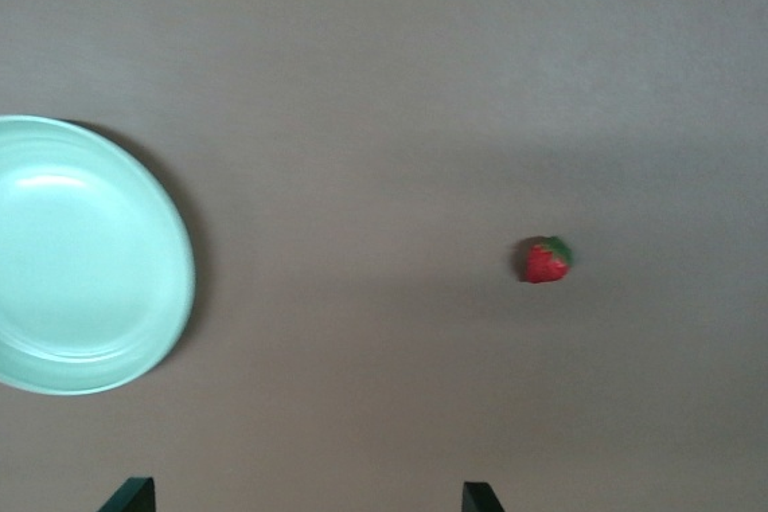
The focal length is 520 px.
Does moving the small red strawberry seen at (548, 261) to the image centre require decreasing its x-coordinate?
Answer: yes
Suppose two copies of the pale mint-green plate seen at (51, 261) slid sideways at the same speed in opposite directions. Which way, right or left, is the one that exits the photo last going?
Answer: right
